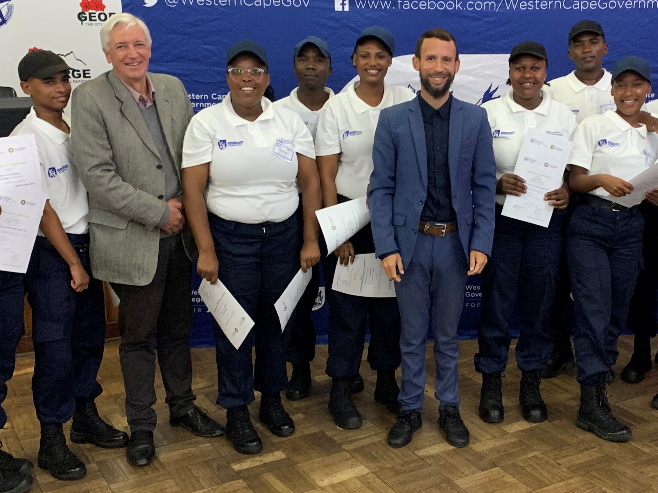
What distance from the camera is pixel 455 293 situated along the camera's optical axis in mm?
3180

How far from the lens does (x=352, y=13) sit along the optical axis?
4.40m

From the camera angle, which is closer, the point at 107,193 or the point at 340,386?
the point at 107,193

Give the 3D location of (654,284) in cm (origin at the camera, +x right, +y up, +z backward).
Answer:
(174, -20, -388)

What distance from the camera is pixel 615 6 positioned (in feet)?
14.6

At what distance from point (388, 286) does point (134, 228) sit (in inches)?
44.1

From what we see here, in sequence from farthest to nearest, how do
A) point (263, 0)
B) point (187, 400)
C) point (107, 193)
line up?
point (263, 0)
point (187, 400)
point (107, 193)

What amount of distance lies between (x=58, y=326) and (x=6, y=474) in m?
0.60

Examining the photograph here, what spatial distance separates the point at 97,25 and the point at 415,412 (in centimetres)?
292

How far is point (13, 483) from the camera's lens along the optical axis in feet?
9.87

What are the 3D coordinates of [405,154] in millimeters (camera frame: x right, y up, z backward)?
(314, 375, -3034)

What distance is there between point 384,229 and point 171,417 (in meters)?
1.36

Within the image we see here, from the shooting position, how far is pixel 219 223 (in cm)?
313

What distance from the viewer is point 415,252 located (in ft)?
10.2

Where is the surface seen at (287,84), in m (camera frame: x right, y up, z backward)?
(-0.24, 0.96, -4.45)

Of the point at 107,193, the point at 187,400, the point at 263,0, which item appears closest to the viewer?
the point at 107,193

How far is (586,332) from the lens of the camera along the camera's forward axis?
333 centimetres

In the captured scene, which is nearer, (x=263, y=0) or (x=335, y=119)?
(x=335, y=119)

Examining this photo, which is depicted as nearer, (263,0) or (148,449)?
(148,449)

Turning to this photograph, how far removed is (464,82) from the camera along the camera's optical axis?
451cm

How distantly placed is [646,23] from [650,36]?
9cm

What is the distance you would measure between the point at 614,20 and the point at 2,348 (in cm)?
377

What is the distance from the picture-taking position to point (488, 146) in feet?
10.1
